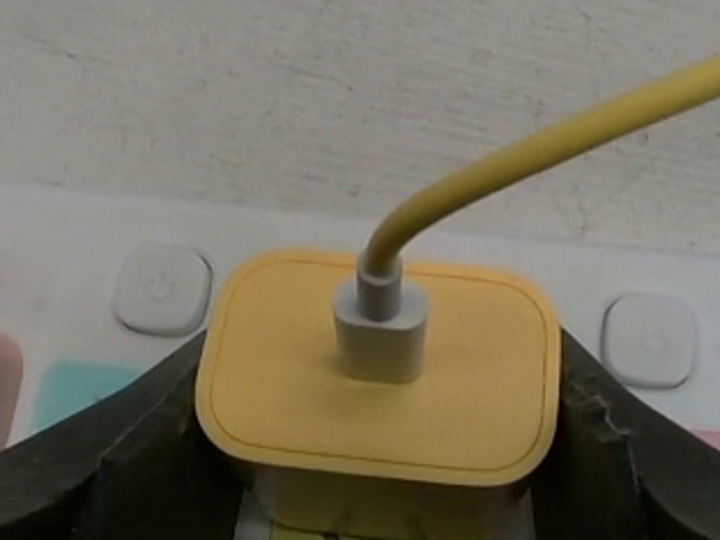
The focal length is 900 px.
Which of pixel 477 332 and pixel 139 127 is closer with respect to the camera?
pixel 477 332

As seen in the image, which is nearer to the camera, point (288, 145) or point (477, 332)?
point (477, 332)

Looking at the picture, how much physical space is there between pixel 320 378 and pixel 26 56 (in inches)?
5.47

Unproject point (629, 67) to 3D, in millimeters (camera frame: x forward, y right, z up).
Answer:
(200, 62, 46)

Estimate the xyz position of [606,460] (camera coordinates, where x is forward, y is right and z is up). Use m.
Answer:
(0.088, 0.024, -0.019)

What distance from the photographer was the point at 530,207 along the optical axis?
191mm

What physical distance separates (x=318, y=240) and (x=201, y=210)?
0.072 feet

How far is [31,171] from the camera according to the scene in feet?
0.657

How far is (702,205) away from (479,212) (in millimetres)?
48

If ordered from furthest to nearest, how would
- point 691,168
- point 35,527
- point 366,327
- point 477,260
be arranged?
1. point 691,168
2. point 477,260
3. point 366,327
4. point 35,527

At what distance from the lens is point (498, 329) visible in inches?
4.23

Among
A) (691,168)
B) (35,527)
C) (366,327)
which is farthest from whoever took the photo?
(691,168)

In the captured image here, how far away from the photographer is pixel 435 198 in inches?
3.41

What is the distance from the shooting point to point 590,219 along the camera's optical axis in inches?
7.45

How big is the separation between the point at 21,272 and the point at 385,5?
0.334 ft

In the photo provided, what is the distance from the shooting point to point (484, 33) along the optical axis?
0.673 feet

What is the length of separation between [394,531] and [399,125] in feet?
0.322

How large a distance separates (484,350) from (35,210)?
3.75 inches

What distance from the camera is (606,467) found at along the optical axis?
86mm

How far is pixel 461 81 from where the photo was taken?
201 mm

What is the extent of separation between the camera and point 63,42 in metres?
0.210

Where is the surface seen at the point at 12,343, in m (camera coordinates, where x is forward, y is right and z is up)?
(0.153, -0.057, -0.012)

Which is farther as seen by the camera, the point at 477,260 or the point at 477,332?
the point at 477,260
